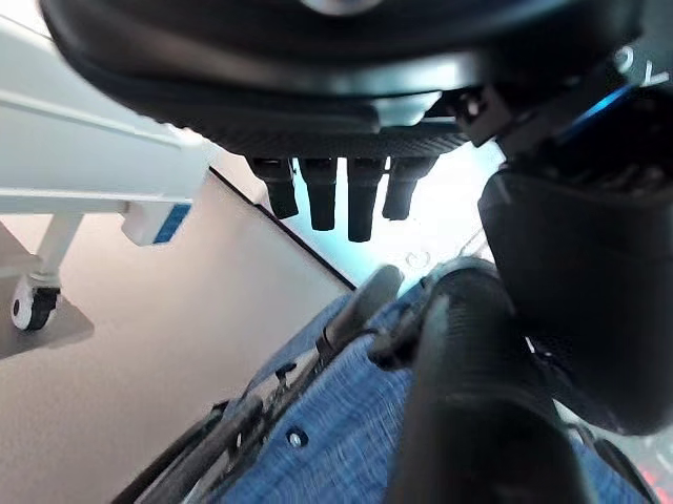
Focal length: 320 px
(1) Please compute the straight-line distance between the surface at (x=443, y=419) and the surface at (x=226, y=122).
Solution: 53 mm.
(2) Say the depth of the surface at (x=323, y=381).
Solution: 148 mm.
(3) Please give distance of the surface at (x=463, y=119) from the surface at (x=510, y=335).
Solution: 39 mm.
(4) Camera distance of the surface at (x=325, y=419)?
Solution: 146 mm.
